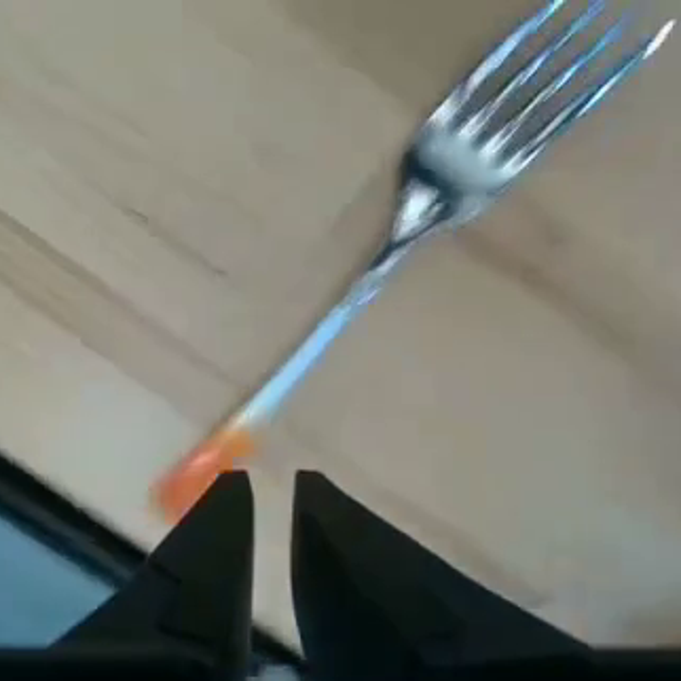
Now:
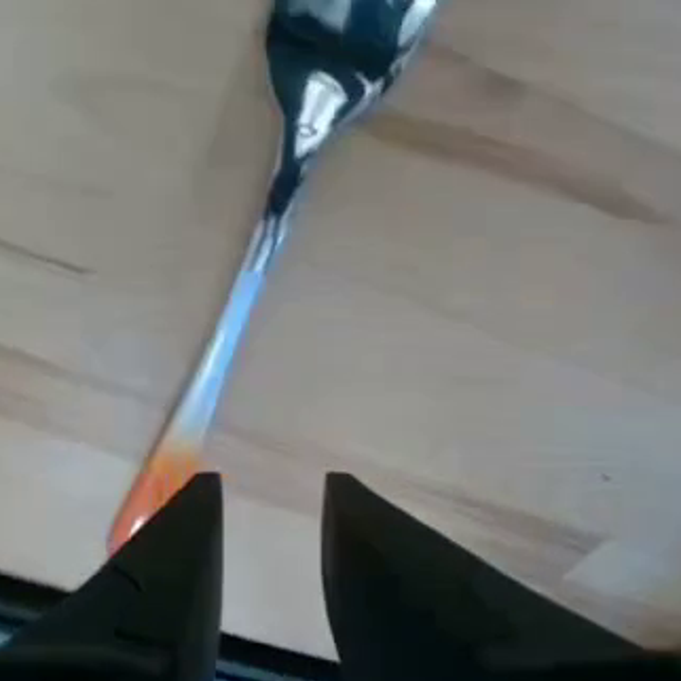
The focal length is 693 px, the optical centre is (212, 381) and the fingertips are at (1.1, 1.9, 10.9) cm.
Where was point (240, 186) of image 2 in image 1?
[350, 249]
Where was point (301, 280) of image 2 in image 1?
[375, 329]
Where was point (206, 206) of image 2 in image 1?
[320, 256]
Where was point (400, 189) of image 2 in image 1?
[465, 285]
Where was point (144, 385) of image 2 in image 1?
[230, 370]
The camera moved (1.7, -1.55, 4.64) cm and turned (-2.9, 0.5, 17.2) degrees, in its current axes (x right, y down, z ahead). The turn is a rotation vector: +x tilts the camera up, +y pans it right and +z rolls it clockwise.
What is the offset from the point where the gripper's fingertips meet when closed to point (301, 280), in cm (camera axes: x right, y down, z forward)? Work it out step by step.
Same point in image 1: (375, 329)
Lens distortion: small
With the camera's turn undone = (375, 329) rotated by (2.9, -0.5, -17.2) degrees = (342, 249)
Disparity in x = 342 − 301 = 41 px
Pixels from centre = 342 − 212 = 130 px
Depth = (focal length × move right − pixels from centre × move ahead) ÷ disparity = (693 × 1.7 − 130 × 4.64) ÷ 41 = (1178.1 − 603.2) ÷ 41 = 574.9 ÷ 41 = 14.0 cm
Right of the camera = (x − centre x) × depth ÷ focal length = (301 − 212) × 14.0 ÷ 693 = 1.8 cm
Down from the camera = (y − centre y) × depth ÷ focal length = (280 − 381) × 14.0 ÷ 693 = -2.0 cm
From the fingertips = (right, down, depth) − fingertips = (1.8, -2.0, 14.0) − (1.1, 1.9, 10.9) = (0.7, -3.9, 3.1) cm
Between the fingers? no
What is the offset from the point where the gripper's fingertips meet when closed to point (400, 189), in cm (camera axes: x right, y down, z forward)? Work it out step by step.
Same point in image 1: (465, 285)
Lens distortion: small, but the parallax is too slight for a reliable depth
Estimated depth ≈ 13.0 cm
Right of the camera = (x − centre x) × depth ÷ focal length = (400 − 212) × 13.0 ÷ 693 = 3.5 cm
Down from the camera = (y − centre y) × depth ÷ focal length = (189 − 381) × 13.0 ÷ 693 = -3.6 cm
From the fingertips = (right, down, depth) − fingertips = (3.5, -3.6, 13.0) − (1.1, 1.9, 10.9) = (2.4, -5.5, 2.1) cm
Between the fingers? no
